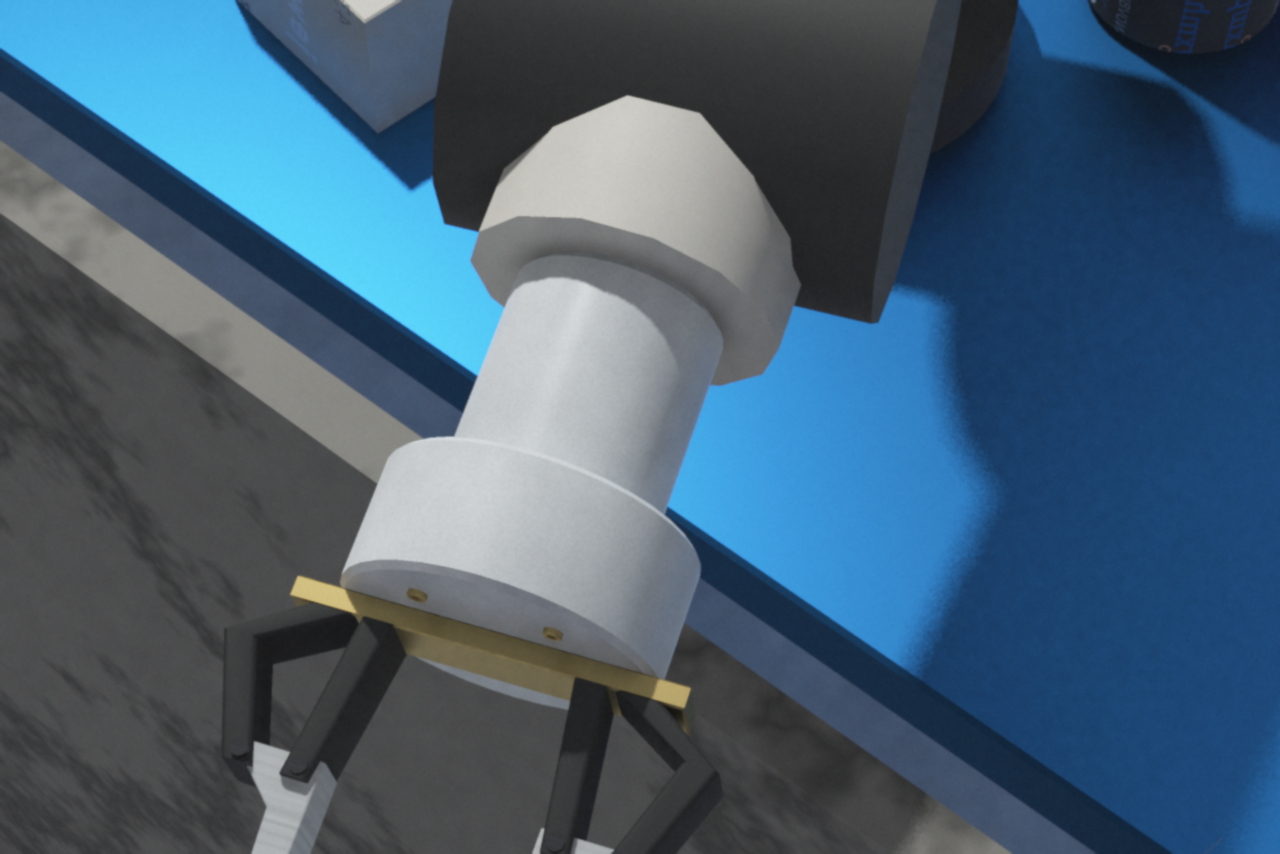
From where the picture was taken, the surface at (1180, 617) is about 0.883 m away.
In this image, the depth of the surface at (573, 158) is roughly 0.654 m.
Seen from the camera, the surface at (255, 814) lies at a depth of 1.103 m.
In this image, the depth of the surface at (1080, 538) is roughly 0.900 m.
The Euclidean distance from the surface at (280, 13) to the surface at (1180, 617) measures 0.404 m.
